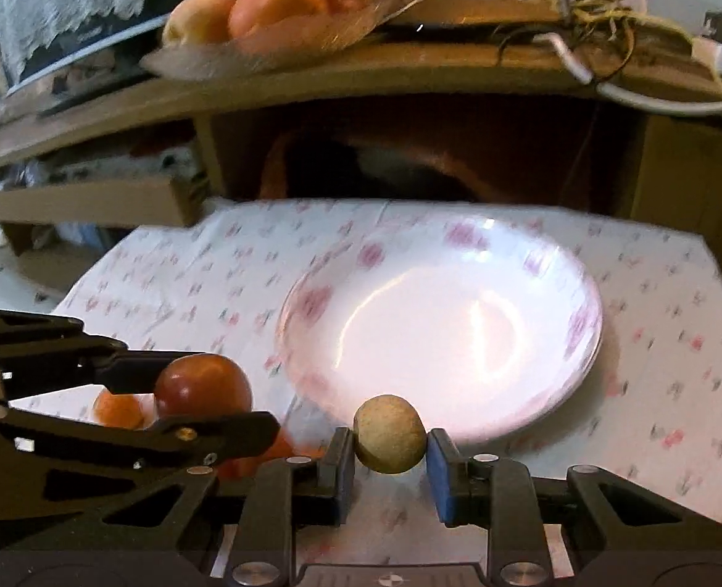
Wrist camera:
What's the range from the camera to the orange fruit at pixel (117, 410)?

245 mm, roughly.

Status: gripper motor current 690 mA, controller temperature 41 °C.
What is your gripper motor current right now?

690 mA

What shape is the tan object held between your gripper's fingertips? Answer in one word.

Round

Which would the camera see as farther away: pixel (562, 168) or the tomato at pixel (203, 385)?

Farther: pixel (562, 168)

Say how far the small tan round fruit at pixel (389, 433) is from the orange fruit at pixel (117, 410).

About 196 mm, straight-line.

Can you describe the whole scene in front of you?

A white dish with pink decorations sits on a table covered with a light printed cloth. In front of it, a black gripper holds a small tan ball-like item, and another black mechanical arm is on the left near a shiny dark red fruit. Behind the table is a wooden shelf with a bowl of fruit and some tangled cables on top.

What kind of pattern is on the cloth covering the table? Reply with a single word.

Floral

